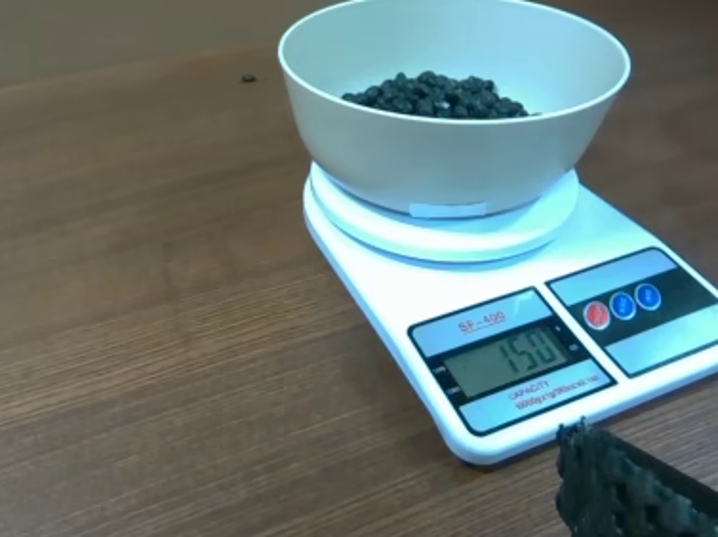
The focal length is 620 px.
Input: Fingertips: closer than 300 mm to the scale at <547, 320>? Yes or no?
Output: yes
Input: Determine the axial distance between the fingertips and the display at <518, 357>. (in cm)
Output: 13.9 cm
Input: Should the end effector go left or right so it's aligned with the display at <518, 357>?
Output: right
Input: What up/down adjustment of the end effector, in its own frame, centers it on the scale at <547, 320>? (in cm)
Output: down: 7.9 cm
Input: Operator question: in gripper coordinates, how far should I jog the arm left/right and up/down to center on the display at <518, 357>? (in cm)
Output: right: 9.8 cm and down: 8.6 cm
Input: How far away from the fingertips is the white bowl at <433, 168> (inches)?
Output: 7.5 in
